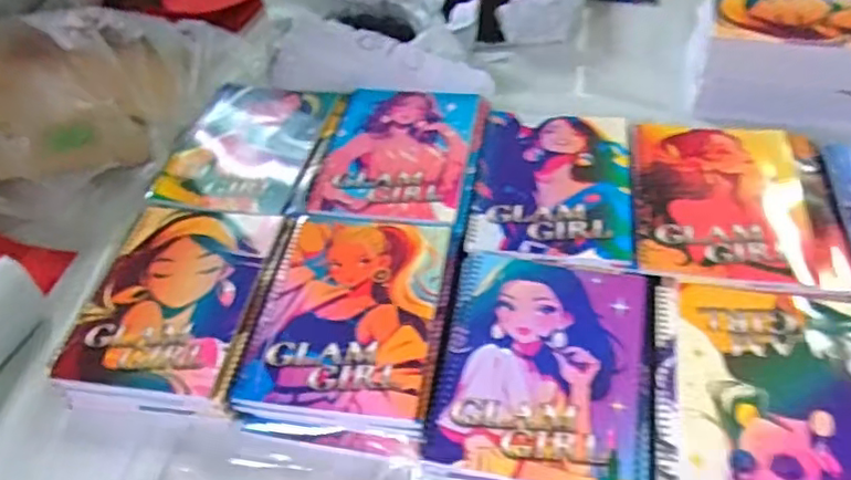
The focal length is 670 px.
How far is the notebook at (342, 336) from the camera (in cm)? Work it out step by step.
Edge pixels: (360, 220), (325, 417)
True span ≈ 17.1 cm
Span in the image = √((360 − 325)² + (417 − 220)²) = 200 px
Depth = focal length × true span ÷ span in the image = 670 × 17.1 ÷ 200 = 57.3 cm
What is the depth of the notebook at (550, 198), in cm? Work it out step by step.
Edge pixels: (471, 207), (632, 207)
True span ≈ 15.9 cm
Span in the image = 632 − 471 = 161 px
Depth = focal length × true span ÷ span in the image = 670 × 15.9 ÷ 161 = 66.2 cm
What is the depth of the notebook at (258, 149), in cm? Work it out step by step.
Edge pixels: (147, 198), (345, 94)
True span ≈ 24.4 cm
Span in the image = √((345 − 147)² + (198 − 94)²) = 224 px
Depth = focal length × true span ÷ span in the image = 670 × 24.4 ÷ 224 = 73.0 cm
